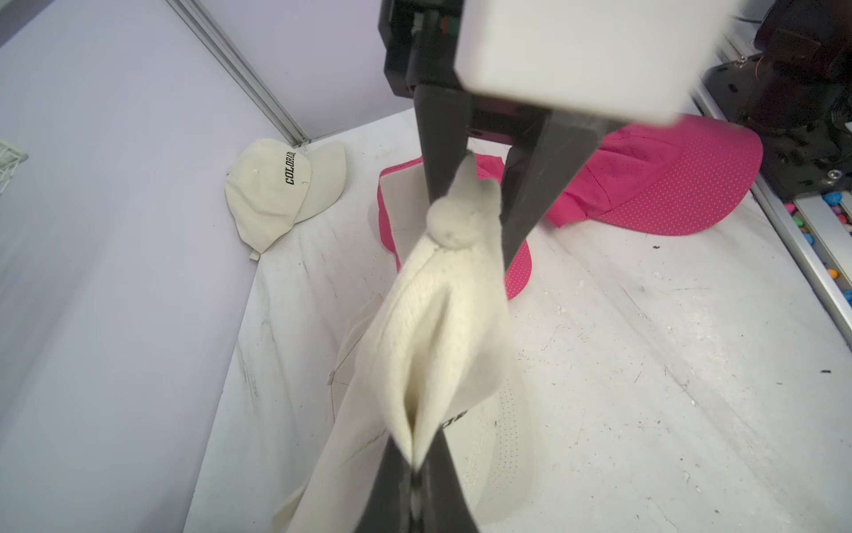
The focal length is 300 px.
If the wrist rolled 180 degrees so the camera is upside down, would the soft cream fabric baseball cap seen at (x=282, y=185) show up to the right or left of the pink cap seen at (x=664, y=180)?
Right.

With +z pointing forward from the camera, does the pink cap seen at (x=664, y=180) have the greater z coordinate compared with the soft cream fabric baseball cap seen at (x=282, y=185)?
No.

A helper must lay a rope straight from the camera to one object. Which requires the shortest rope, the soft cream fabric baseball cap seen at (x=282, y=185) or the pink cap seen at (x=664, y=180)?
The pink cap.

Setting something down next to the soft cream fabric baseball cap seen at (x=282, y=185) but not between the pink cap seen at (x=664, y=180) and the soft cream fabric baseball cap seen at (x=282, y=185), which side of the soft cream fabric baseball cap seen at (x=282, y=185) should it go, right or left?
Left.

